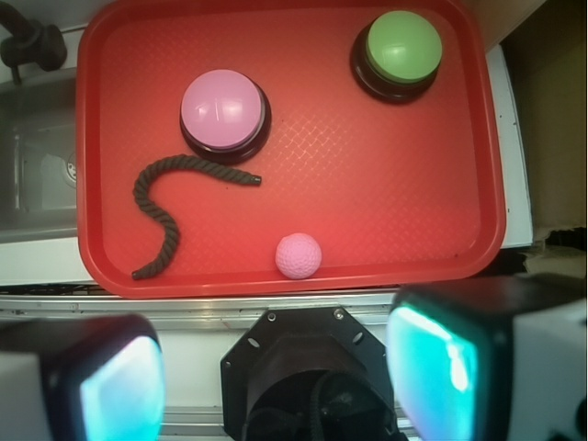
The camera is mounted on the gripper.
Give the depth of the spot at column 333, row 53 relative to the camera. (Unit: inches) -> 11.7 in
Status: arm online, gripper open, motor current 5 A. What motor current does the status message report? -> 5 A
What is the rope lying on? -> A red tray
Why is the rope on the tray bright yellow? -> It isn't yellow; it's dark brown.
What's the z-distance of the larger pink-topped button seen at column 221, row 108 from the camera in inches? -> 10.3 in
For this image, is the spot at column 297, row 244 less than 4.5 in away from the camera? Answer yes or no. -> No
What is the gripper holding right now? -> Nothing
